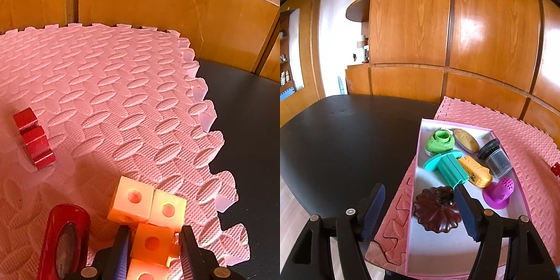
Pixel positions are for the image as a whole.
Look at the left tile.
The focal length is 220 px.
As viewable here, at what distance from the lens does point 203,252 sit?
0.09 meters

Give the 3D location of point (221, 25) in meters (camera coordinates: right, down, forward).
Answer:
(0.148, -0.229, 0.353)

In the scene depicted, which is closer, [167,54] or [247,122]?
[247,122]

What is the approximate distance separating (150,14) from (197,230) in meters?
0.37

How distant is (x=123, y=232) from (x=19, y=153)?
0.12 metres

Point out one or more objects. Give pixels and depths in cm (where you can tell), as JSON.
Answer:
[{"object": "orange cube chain", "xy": [148, 241]}, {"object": "red notched block", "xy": [34, 140], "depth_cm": 13.1}, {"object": "pink foam mat", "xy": [107, 98], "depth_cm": 21.1}]

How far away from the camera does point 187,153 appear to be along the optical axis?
0.18 metres

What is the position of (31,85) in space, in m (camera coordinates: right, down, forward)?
(-0.123, -0.066, 0.219)

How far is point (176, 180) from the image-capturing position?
157mm

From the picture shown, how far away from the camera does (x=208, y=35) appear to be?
1.223 ft

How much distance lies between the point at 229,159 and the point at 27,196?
18.4 centimetres

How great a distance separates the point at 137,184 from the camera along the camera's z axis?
115 millimetres

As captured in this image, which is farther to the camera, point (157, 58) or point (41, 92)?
point (157, 58)

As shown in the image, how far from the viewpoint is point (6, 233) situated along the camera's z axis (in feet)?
0.37

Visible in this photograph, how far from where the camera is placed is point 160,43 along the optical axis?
1.044ft

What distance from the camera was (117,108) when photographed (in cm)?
20.2

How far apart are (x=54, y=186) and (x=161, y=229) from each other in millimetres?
84

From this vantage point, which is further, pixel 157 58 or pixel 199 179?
pixel 157 58
